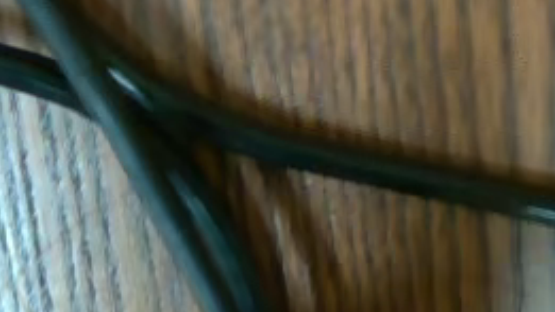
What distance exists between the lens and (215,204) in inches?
3.58

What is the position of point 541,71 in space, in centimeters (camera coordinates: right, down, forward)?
(3.4, -1.1, 8.6)

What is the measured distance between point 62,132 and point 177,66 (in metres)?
0.02

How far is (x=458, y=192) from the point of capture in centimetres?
8.9

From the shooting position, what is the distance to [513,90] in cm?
8.7

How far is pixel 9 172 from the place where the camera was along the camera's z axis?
9.3cm

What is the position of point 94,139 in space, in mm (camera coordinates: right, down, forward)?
(-23, -2, 91)

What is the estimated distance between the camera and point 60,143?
91 mm

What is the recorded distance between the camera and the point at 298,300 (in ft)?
0.31

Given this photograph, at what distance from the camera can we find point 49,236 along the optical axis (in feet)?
0.31

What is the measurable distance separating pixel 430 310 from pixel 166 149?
42mm

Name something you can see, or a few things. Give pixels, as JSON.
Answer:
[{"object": "tangled cables", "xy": [154, 126]}]

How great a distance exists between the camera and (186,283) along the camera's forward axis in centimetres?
9.4
